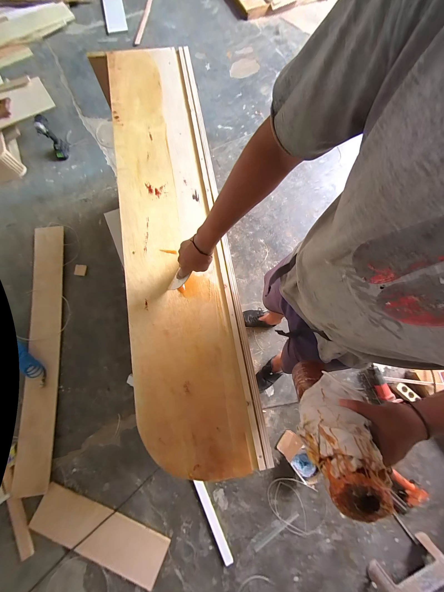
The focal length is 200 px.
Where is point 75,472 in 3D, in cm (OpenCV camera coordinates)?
(-79.8, 96.1, 110.4)

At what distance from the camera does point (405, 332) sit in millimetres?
229

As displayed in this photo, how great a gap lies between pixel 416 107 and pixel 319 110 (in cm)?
10.2

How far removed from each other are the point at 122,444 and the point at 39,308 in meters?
0.928

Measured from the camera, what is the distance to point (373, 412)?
0.987 ft

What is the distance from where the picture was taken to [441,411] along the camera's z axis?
11.45 inches

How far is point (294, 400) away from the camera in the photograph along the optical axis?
116.6 cm

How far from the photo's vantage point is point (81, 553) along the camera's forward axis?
1034 millimetres

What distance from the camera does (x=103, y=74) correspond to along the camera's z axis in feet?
2.921

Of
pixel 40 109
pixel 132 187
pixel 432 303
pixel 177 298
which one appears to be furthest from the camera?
pixel 40 109

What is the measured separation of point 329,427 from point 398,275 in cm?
21.8

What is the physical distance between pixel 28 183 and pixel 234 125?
1594mm

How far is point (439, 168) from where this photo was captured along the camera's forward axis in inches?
5.74

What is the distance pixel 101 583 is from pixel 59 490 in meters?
0.488

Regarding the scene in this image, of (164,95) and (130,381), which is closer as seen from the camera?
(164,95)

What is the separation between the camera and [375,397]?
3.847 ft

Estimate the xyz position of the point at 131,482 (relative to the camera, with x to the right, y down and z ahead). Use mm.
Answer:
(-496, 1016, 1102)

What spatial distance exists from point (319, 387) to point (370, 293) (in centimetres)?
22.0

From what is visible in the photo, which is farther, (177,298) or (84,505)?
(84,505)

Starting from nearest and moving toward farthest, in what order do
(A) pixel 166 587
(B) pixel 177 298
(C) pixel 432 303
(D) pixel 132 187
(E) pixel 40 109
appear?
(C) pixel 432 303 < (B) pixel 177 298 < (D) pixel 132 187 < (A) pixel 166 587 < (E) pixel 40 109

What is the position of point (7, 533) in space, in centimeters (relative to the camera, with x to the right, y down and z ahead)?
(-109.8, 121.5, 103.5)

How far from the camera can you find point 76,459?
1114 millimetres

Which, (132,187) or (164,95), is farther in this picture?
(164,95)
